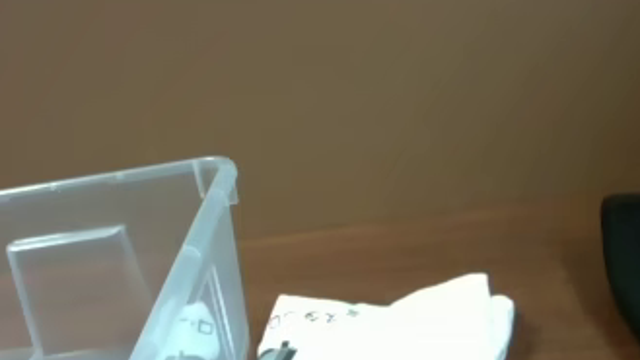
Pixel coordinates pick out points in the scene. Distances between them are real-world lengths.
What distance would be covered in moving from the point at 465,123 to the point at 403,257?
138 mm

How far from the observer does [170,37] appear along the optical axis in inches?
22.36

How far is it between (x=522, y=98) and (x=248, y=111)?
0.814 ft

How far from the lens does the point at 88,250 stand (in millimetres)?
467

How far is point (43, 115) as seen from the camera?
0.608 metres

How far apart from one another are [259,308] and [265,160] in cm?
15.8

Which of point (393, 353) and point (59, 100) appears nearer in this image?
point (393, 353)

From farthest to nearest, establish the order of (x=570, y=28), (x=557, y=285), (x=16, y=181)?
(x=16, y=181)
(x=570, y=28)
(x=557, y=285)

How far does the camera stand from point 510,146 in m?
0.583

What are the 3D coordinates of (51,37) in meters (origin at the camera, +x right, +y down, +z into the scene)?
(-0.237, -0.125, 0.578)

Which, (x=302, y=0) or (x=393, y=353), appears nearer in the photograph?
(x=393, y=353)

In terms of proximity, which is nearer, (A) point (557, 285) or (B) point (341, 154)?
(A) point (557, 285)

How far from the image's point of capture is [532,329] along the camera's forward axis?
0.416m

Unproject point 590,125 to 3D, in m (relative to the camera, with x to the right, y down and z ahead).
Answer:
(0.247, -0.049, 0.570)

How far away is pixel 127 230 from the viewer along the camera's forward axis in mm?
467

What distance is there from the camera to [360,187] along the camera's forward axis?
2.000 feet

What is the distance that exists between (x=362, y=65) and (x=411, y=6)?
0.064 metres

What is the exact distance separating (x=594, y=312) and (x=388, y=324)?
0.146m

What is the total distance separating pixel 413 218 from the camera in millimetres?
611

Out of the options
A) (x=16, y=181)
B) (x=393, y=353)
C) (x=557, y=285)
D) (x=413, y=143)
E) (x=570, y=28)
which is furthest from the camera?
(x=16, y=181)

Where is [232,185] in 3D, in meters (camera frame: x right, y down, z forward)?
(-0.055, 0.004, 0.408)

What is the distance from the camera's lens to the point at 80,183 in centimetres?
45.8

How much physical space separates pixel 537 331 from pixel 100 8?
0.444m
